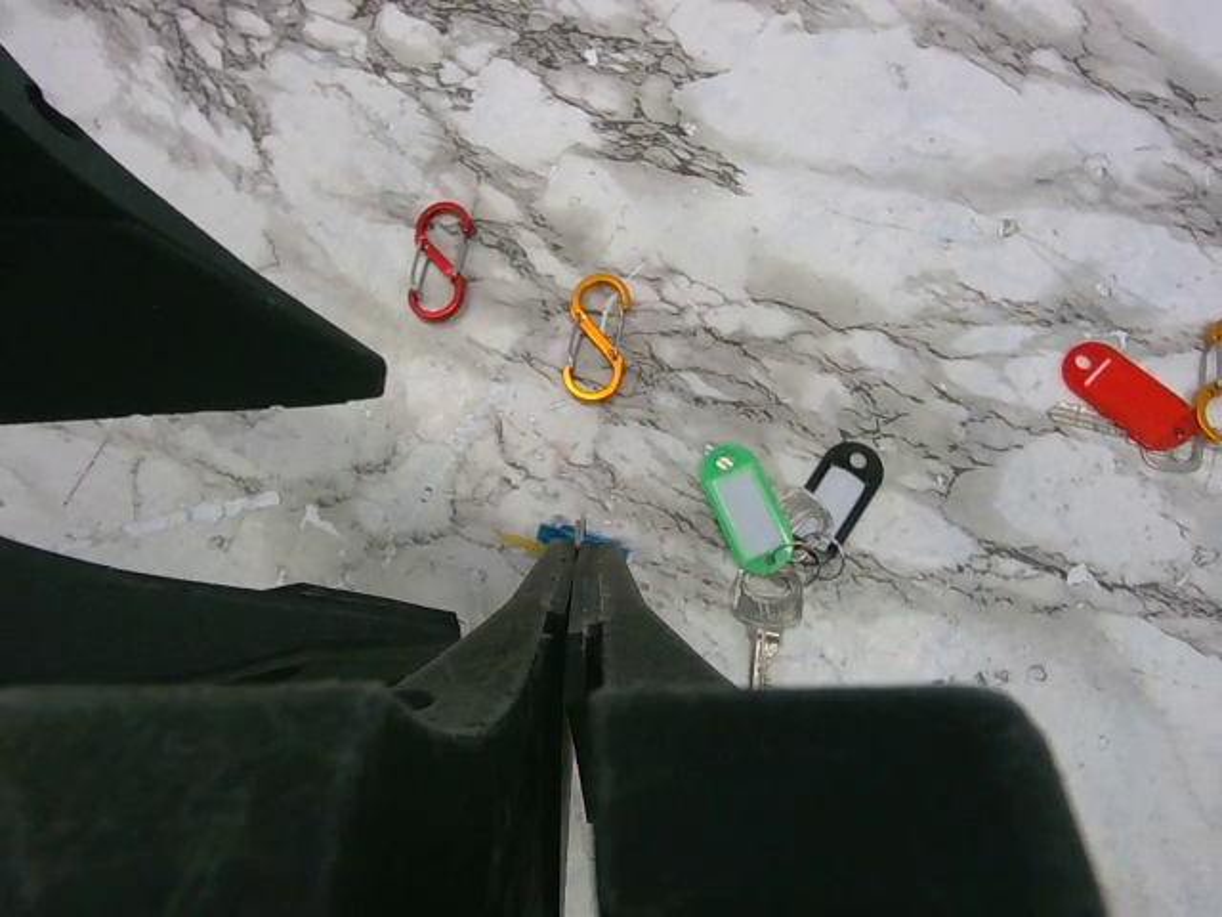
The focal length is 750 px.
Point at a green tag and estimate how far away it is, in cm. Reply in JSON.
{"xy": [743, 509], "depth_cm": 26.7}
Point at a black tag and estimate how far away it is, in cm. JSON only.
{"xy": [841, 490], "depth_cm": 26.9}
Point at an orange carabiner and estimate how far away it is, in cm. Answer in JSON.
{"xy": [596, 339], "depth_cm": 28.4}
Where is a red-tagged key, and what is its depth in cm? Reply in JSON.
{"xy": [1127, 392], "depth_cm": 26.6}
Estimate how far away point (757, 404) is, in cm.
28.0
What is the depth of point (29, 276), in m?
0.12
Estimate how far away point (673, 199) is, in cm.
30.1
